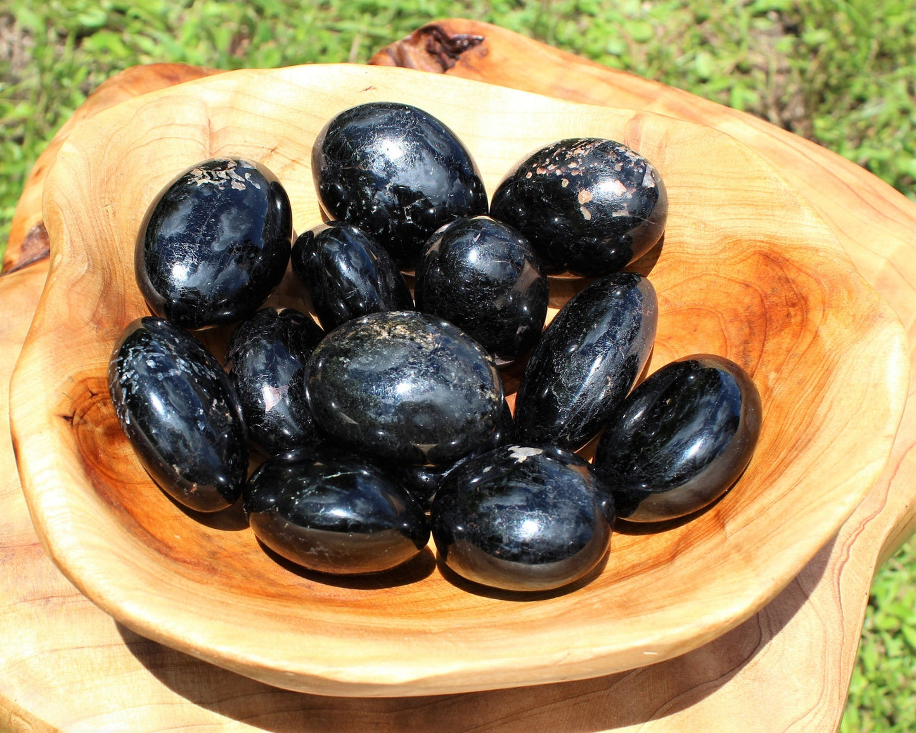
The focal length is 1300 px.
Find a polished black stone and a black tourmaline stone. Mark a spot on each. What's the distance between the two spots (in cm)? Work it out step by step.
Polished black stone: at (405, 387), depth ≈ 39.2 cm
Black tourmaline stone: at (179, 413), depth ≈ 38.8 cm
Difference in the image plane ≈ 6.7 cm
Depth difference = 39.2 - 38.8 = 0.4 cm
Distance = √(difference in the image plane² + depth difference²) = √(6.7² + 0.4²) = 6.7 cm
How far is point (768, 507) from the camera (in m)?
0.382
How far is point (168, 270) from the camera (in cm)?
42.2
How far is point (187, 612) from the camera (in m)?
0.354
